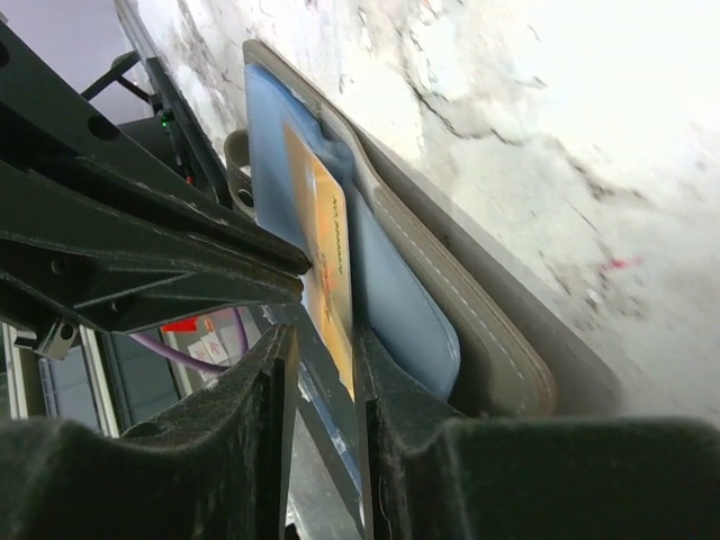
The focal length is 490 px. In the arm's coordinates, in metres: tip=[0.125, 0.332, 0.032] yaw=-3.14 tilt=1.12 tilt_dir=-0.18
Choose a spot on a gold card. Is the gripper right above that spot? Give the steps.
Gold card: at (318, 194)
Going straight down, the gripper lands at: (380, 313)
Error right in the picture ≈ -0.023 m
Error up in the picture ≈ 0.034 m
Picture right, in the arm's axes = (cos(yaw), sin(yaw)) = (cos(-3.14), sin(-3.14)) = (-1.000, -0.002)
Picture up, in the arm's axes = (-sin(yaw), cos(yaw)) = (0.002, -1.000)
Move = error right × picture right + error up × picture up = -0.023 × (-1.000, -0.002) + 0.034 × (0.002, -1.000) = (0.023, -0.034) m
New position = tip + move = (0.125, 0.332) + (0.023, -0.034) = (0.148, 0.298) m
Distance to move = √(0.023² + (-0.034)²) = 0.041 m
Lined up (within 0.02 m)? 0.041 ≥ 0.02, so no
